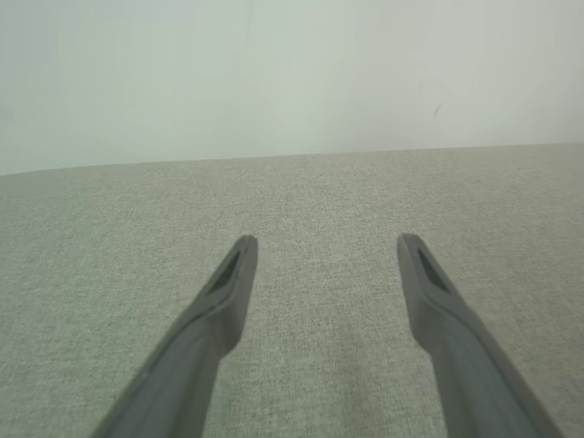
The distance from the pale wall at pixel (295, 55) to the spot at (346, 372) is 17.4 in.
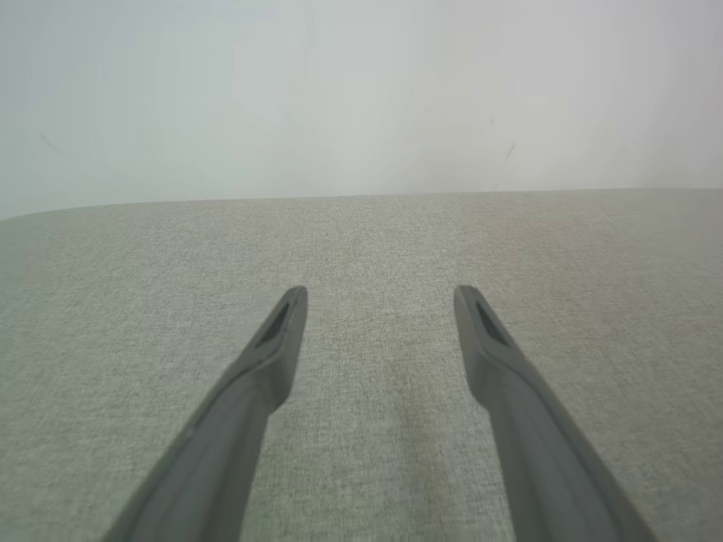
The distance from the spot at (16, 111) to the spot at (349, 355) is 21.0 in.
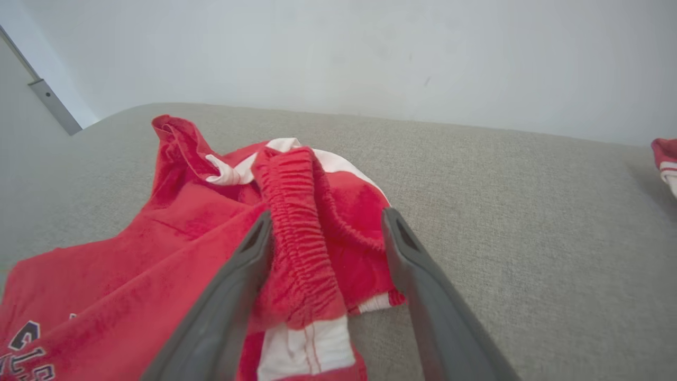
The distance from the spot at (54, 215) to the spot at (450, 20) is 21.6 in.
